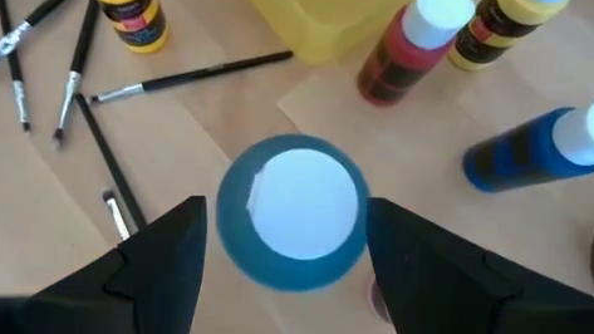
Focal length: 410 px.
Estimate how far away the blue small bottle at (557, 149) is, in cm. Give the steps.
Physical span ≈ 3.3 cm
Edges: (548, 112), (564, 179)
Apparent span = sqrt((564 - 548)^2 + (179 - 112)^2) = 69 px
Depth = focal length * physical span / apparent span = 410 * 3.3 / 69 = 19.6 cm
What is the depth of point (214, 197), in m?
0.262
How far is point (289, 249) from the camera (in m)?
0.099
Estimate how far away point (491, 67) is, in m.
0.283
